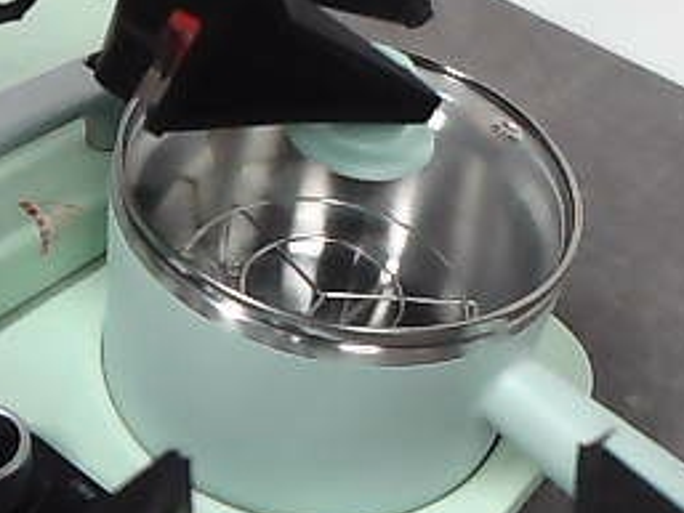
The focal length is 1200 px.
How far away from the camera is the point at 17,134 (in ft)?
1.376

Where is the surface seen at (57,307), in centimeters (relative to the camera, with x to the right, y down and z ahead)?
(-10.6, 1.9, 45.4)

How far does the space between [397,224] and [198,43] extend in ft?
0.404

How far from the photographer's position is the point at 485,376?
0.373 metres

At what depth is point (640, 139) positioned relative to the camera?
712 mm

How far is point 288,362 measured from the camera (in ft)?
1.158

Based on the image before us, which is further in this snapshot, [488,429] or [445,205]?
[445,205]

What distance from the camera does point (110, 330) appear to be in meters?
0.418

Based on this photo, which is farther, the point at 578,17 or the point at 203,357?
the point at 578,17

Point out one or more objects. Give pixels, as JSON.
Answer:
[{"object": "wire rack", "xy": [310, 280]}]

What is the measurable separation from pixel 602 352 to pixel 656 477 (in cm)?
21.8

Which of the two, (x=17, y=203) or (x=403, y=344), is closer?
(x=403, y=344)

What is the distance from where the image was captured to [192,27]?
13.83 inches

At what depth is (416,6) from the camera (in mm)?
460

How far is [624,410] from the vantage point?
1.788 feet

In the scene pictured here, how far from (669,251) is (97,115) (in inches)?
12.93

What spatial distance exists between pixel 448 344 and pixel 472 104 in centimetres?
11.6

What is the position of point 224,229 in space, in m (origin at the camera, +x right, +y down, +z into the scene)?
(-0.043, -0.010, 0.445)
